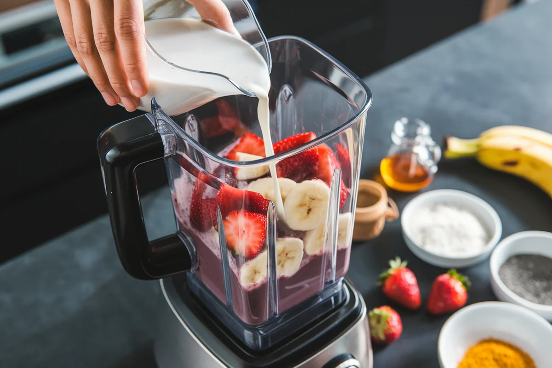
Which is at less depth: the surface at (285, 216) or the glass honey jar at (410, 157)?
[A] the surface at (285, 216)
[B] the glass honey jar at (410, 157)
A
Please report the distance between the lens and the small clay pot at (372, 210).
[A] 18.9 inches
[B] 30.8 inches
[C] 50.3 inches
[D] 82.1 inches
B
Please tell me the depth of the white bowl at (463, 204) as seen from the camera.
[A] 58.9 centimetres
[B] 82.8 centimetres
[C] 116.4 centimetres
B
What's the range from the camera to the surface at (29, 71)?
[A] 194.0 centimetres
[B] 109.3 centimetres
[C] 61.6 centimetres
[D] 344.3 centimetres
B
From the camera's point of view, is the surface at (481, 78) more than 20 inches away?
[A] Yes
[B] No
A
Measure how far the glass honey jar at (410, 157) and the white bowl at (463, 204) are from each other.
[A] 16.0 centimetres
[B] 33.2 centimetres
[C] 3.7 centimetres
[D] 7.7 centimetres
D
